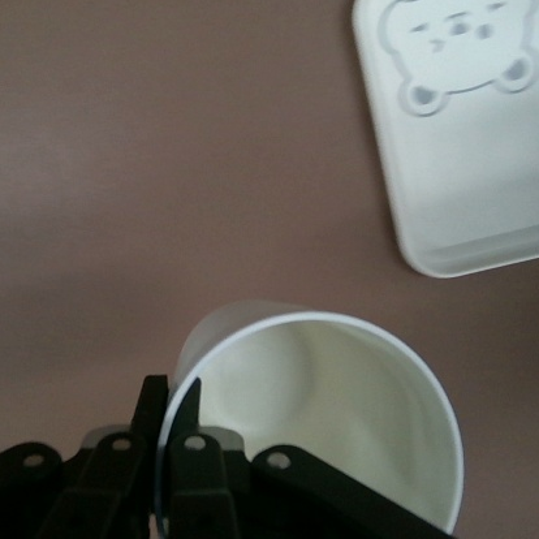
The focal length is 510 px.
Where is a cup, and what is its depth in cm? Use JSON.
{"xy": [318, 382], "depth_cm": 20.0}
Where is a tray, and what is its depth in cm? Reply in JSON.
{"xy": [486, 34], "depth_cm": 33.9}
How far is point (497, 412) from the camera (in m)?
0.390
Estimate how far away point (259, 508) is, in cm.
10.7
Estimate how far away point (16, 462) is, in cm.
11.0
